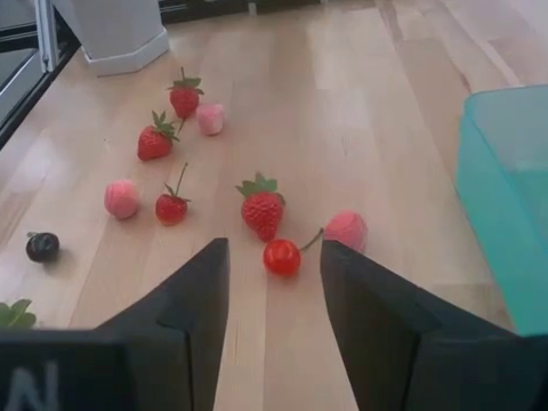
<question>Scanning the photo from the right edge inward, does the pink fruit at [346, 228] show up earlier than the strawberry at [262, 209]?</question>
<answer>Yes.</answer>
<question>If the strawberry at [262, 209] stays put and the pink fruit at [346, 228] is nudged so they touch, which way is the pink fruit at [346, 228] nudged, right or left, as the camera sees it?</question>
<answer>Left.</answer>
